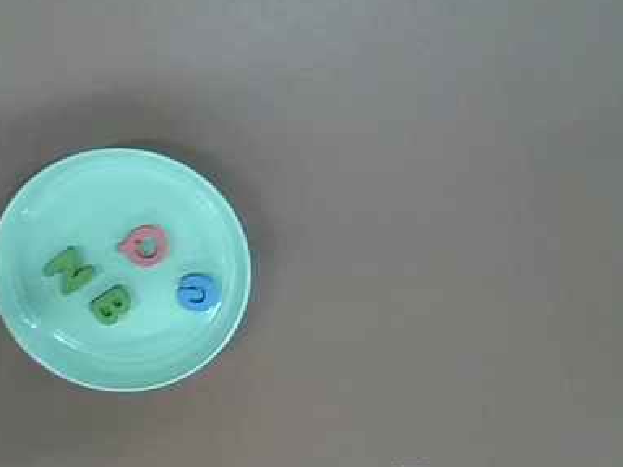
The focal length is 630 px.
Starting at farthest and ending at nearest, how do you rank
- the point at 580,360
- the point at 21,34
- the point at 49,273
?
the point at 580,360 → the point at 49,273 → the point at 21,34

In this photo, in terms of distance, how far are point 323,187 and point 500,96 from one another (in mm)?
155

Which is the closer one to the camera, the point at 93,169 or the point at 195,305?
the point at 93,169

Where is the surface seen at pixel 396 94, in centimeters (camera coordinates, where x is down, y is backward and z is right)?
(-10.7, -49.6, 6.4)

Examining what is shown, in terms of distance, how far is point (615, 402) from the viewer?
0.61 m

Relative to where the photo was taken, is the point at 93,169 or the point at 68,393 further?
the point at 68,393

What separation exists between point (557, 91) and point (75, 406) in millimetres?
473

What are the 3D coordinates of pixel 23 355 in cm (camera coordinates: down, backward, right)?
(10.2, -49.8, -23.9)

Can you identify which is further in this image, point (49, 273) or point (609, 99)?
point (609, 99)

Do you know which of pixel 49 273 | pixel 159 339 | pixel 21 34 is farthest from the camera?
pixel 159 339

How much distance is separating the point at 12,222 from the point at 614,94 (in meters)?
0.48

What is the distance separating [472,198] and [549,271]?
0.10m

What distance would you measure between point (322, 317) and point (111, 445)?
0.714 ft

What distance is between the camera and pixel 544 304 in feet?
1.86

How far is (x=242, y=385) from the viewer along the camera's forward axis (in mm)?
539

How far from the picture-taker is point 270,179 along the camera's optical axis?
1.628 ft

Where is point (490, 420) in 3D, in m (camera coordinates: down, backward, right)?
(0.173, -0.590, 0.164)

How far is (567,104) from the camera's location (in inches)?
20.55

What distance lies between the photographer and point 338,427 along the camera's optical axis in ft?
1.86

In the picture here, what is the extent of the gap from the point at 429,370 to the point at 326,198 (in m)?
0.18

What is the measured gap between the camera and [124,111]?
463mm

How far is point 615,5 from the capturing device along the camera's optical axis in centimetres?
50.7

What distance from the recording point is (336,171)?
1.651 feet
